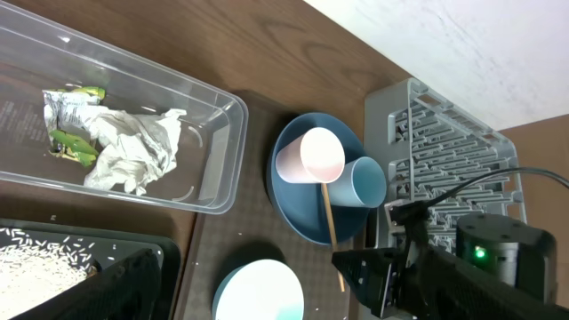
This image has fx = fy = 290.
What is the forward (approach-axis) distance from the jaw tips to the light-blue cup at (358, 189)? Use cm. That'd be 31.6cm.
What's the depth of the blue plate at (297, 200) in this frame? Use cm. About 45.8cm.
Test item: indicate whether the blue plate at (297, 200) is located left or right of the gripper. Going by the photo, right.
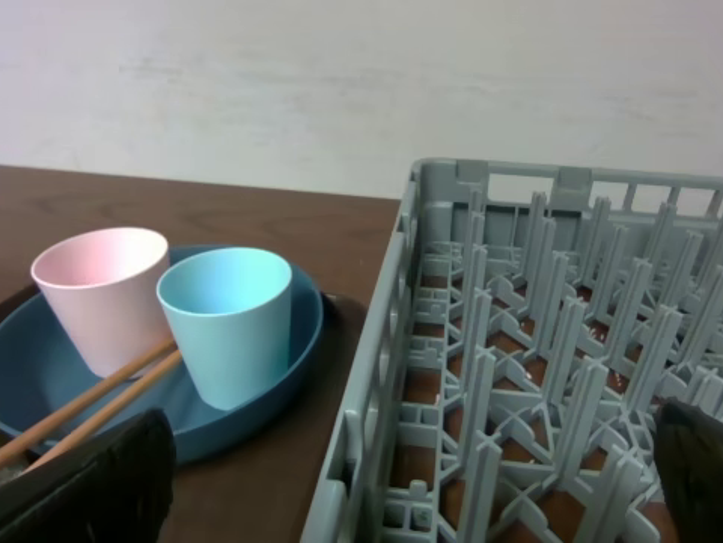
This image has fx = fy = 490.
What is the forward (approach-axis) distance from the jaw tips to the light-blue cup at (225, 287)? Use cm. That'd be 20.9cm.
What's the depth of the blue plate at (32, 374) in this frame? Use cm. About 30.6cm.
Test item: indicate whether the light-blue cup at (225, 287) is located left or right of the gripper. Going by the photo, left.
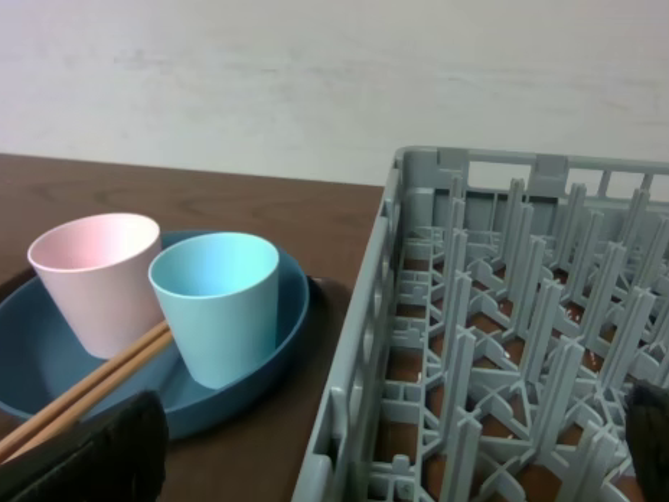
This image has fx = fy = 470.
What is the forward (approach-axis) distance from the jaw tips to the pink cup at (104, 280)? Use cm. That'd be 17.8cm.
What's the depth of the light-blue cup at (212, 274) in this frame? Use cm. About 31.4cm.
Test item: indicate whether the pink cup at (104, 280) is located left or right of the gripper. Going by the photo, left.
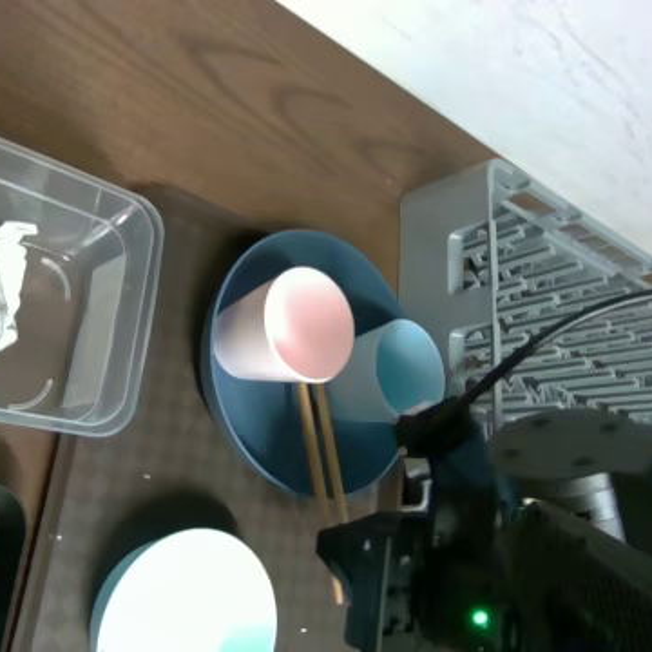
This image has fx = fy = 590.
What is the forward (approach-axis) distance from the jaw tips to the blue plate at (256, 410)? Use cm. That'd be 30.7cm.
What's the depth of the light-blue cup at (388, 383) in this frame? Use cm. About 45.4cm.
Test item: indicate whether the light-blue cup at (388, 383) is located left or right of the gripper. Going by the photo, right.
